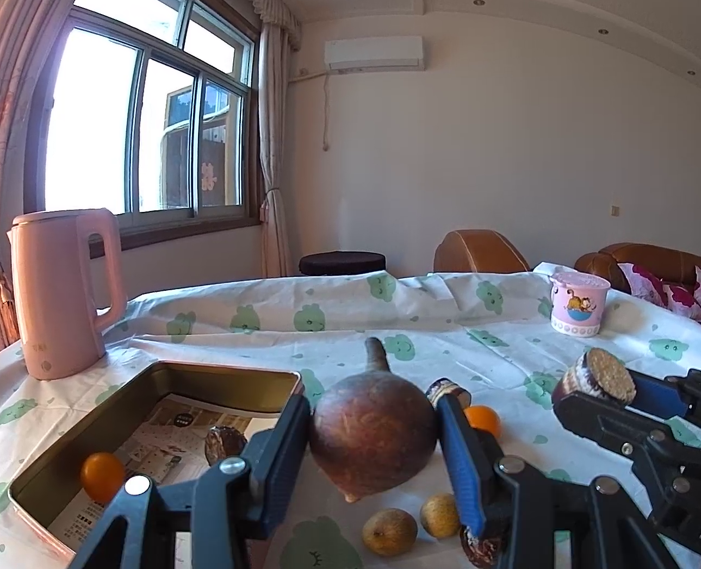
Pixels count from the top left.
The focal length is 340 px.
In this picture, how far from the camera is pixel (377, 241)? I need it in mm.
Approx. 2635 millimetres.
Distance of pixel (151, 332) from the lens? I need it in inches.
Approx. 16.5 inches.
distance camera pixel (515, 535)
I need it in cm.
Approx. 4.6 centimetres.
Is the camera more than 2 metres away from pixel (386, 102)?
Yes.
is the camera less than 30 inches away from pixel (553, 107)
No.
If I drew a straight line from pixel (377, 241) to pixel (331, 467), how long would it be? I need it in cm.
Approx. 258.3 centimetres.
